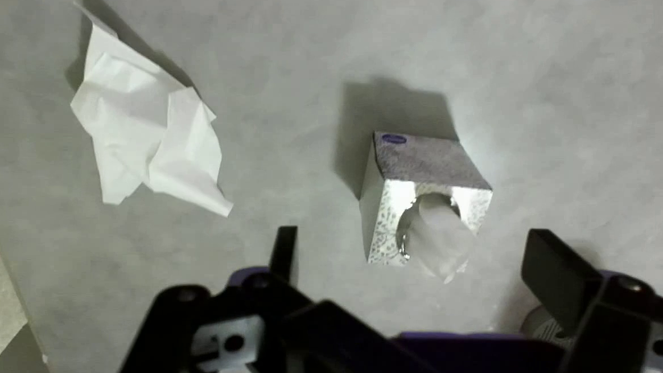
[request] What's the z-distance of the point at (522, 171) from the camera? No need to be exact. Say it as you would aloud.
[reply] five hundred fifty-seven millimetres
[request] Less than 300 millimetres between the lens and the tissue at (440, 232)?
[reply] no
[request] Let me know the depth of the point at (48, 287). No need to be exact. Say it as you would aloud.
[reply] six hundred ninety-two millimetres
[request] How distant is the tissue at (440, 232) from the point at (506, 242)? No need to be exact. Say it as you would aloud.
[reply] two hundred fifty-one millimetres
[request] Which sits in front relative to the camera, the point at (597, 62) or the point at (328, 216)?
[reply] the point at (597, 62)
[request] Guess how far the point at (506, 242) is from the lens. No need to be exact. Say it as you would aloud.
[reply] six hundred seventeen millimetres
